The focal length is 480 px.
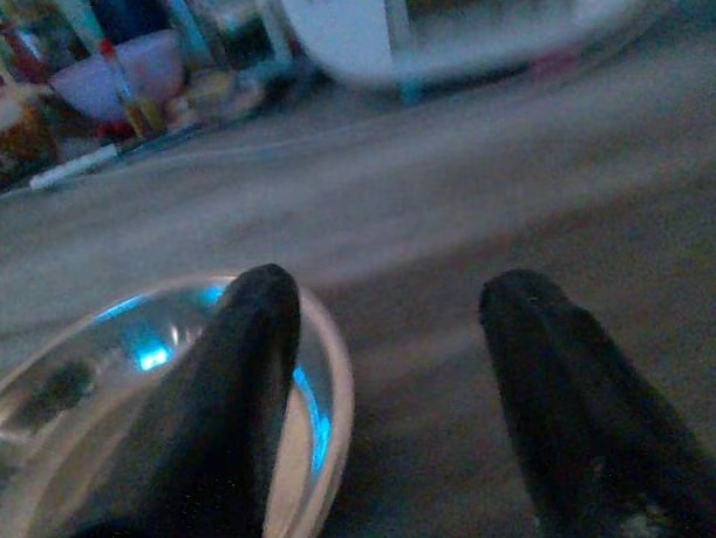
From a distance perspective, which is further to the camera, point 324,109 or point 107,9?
point 107,9

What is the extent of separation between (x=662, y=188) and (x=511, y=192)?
6.0 centimetres

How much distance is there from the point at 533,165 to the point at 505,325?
0.549 ft

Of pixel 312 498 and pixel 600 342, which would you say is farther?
pixel 312 498

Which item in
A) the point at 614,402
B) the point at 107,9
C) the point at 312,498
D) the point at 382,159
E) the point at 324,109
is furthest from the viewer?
the point at 107,9

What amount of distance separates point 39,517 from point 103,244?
17.6cm

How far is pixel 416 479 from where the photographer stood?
0.132 meters

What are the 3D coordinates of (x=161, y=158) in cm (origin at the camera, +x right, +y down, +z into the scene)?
(-16.3, -9.1, 38.9)

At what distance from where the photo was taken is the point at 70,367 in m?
0.187

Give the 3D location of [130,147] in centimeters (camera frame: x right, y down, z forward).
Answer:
(-20.4, -10.9, 42.2)

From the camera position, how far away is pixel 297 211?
265 millimetres

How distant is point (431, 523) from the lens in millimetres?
122

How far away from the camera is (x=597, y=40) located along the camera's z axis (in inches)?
11.45

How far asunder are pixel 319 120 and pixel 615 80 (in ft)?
0.643

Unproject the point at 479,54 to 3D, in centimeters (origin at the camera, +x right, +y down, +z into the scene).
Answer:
(7.8, -13.7, 30.1)

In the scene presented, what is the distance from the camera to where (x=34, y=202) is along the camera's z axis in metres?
0.398

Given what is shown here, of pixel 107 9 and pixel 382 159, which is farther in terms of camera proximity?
pixel 107 9

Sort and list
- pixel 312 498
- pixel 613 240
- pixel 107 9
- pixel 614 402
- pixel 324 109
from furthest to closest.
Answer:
pixel 107 9, pixel 324 109, pixel 613 240, pixel 312 498, pixel 614 402

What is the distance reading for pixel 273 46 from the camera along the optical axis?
0.486 m

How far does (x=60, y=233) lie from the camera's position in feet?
1.094

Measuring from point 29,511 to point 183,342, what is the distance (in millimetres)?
76

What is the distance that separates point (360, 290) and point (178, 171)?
22.7cm

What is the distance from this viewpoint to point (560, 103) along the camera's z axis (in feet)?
0.896
